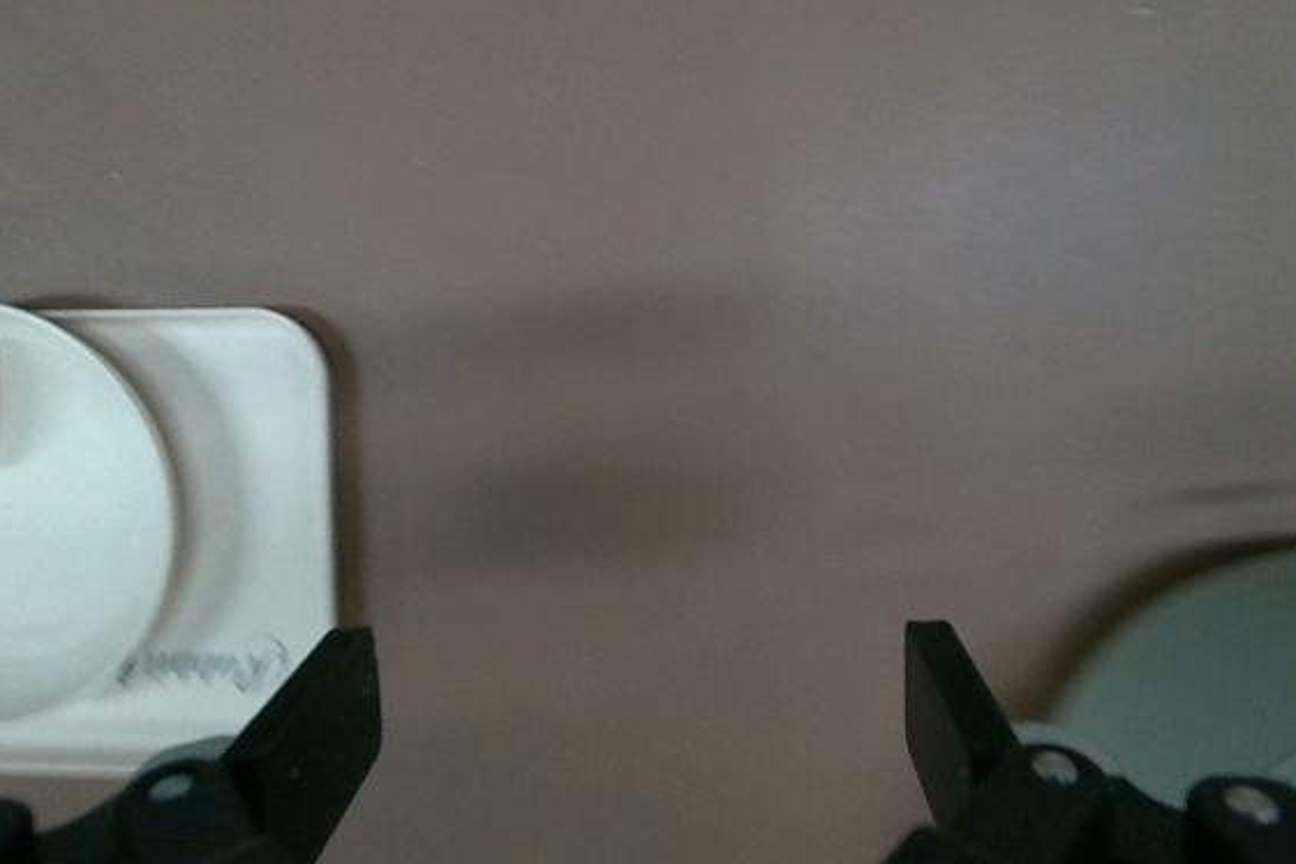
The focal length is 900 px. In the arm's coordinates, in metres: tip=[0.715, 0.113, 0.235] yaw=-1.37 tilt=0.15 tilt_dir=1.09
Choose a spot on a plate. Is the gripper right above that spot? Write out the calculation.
Plate: at (65, 518)
Where the gripper would land: (735, 435)
Offset right in the image ≈ -0.323 m
Offset up in the image ≈ -0.040 m
Image right, in the arm's axes = (cos(yaw), sin(yaw)) = (cos(-1.37), sin(-1.37)) = (0.199, -0.980)
Image up, in the arm's axes = (-sin(yaw), cos(yaw)) = (0.980, 0.199)
Move = offset right * image right + offset up * image up = -0.323 * (0.199, -0.980) + (-0.040) * (0.980, 0.199) = (-0.103, 0.309) m
Target = tip + move = (0.715, 0.113) + (-0.103, 0.309) = (0.612, 0.422) m
Length of the move = sqrt((-0.103)^2 + 0.309^2) = 0.326 m
Lined up (within 0.02 m)? 0.326 >= 0.02, so no
